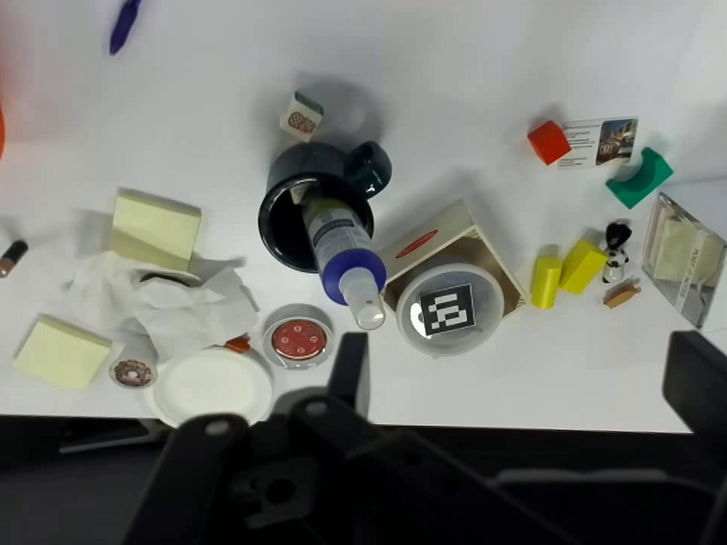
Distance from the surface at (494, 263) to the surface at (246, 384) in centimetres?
33.9
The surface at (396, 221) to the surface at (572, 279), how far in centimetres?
22.6
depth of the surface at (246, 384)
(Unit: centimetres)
70.2
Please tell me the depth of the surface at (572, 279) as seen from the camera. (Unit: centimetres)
64.8
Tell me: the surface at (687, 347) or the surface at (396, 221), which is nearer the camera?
surface at (687, 347)
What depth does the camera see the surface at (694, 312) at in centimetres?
55.2
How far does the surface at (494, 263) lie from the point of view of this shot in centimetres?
61.5
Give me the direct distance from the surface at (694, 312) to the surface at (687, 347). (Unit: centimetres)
48.8
